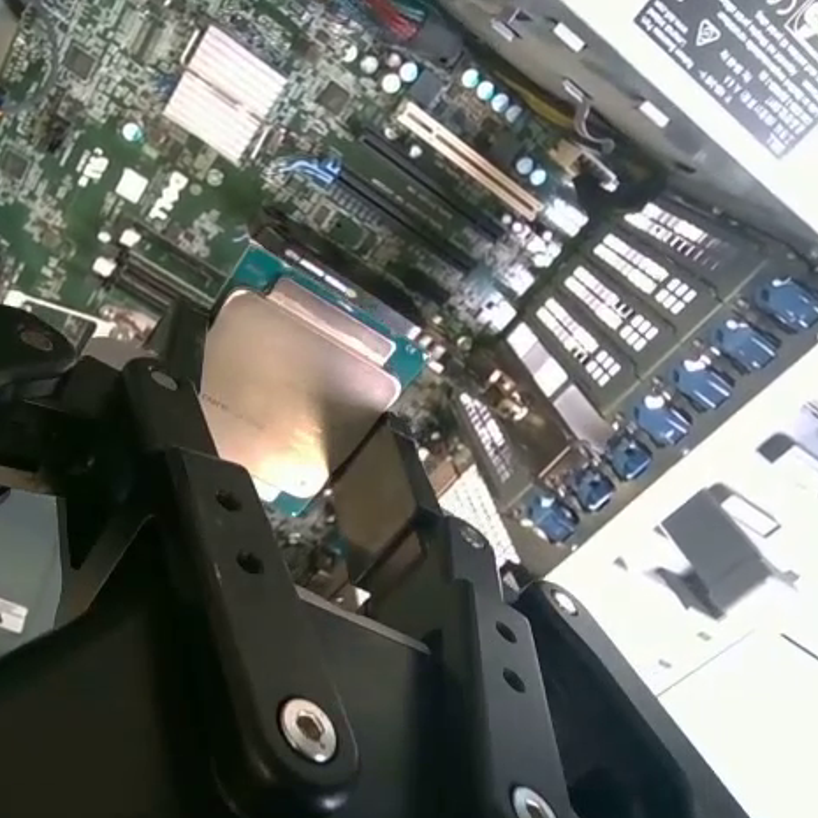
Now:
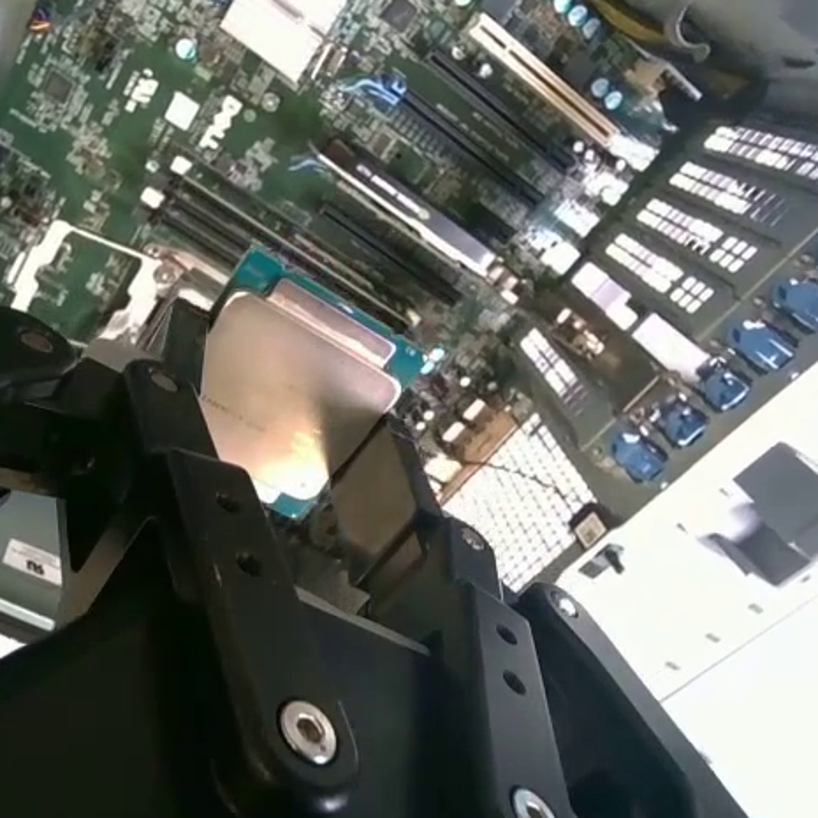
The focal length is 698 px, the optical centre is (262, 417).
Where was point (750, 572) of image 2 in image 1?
[690, 606]
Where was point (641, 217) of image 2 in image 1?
[568, 283]
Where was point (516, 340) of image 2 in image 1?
[456, 393]
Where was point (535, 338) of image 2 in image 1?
[468, 398]
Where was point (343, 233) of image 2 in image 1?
hidden
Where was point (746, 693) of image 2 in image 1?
[699, 716]
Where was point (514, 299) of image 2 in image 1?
[440, 368]
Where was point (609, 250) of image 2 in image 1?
[539, 313]
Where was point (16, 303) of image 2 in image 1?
out of view
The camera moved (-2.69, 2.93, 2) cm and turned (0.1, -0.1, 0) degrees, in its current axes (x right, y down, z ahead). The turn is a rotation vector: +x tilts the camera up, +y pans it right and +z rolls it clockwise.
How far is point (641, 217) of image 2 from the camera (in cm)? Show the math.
Same point in image 1: (568, 283)
Lens distortion: small
Without the rotation = (568, 283) rotated by (-0.1, 0.1, 0) degrees = (569, 284)
Disparity in x = 569 - 641 = -72 px
Pixels from centre = 569 - 262 = 307 px
Depth = (focal length * move right - pixels from centre * move ahead) / disparity = (698 * (-2.69) - 307 * 2) / (-72) = (-1877.62 - 614) / (-72) = -2491.62 / (-72) = 34.6 cm
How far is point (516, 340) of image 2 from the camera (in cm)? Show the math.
Same point in image 1: (456, 393)
Lens distortion: small
Without the rotation = (456, 393) rotated by (-0.1, 0.1, 0) degrees = (457, 394)
Disparity in x = 457 - 516 = -59 px
Pixels from centre = 457 - 262 = 195 px
Depth = (focal length * move right - pixels from centre * move ahead) / disparity = (698 * (-2.69) - 195 * 2) / (-59) = (-1877.62 - 390) / (-59) = -2267.62 / (-59) = 38.4 cm
